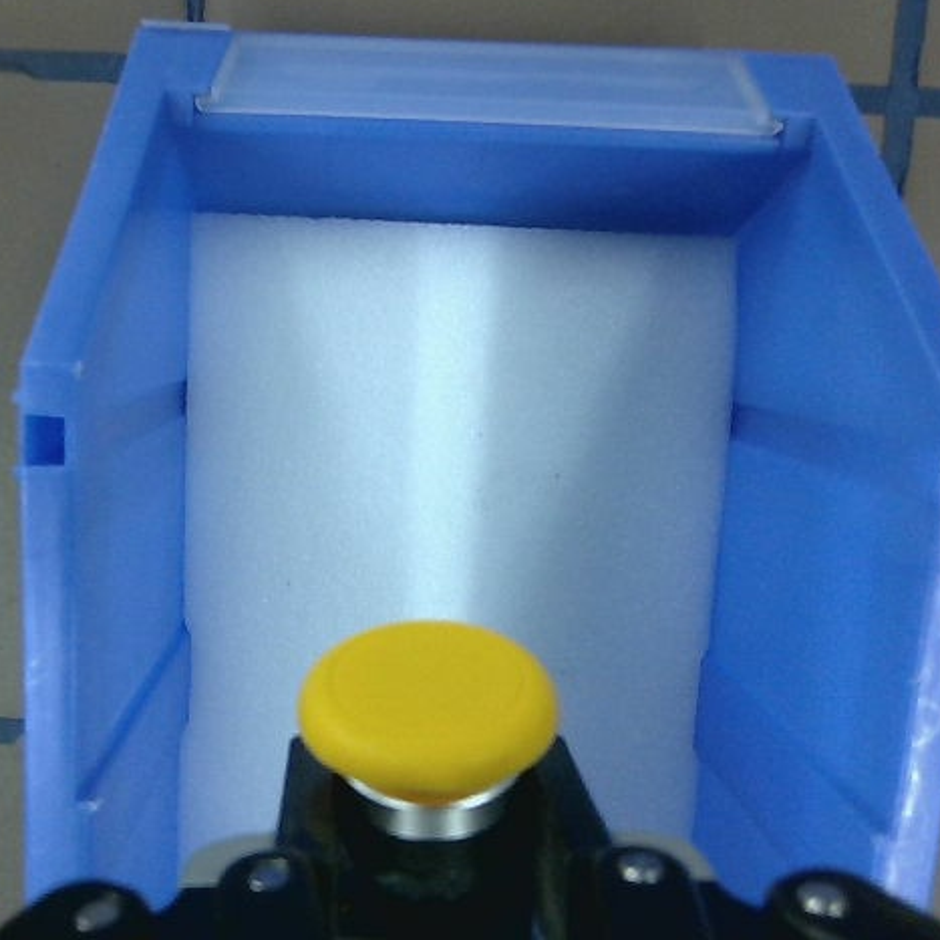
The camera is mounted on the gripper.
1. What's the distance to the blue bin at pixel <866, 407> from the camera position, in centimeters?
22.6 centimeters.
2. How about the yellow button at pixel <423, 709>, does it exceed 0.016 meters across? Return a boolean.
True
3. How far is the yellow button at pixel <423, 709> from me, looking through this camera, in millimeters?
139 millimeters.
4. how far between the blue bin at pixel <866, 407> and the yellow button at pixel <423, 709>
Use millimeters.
151 millimeters.
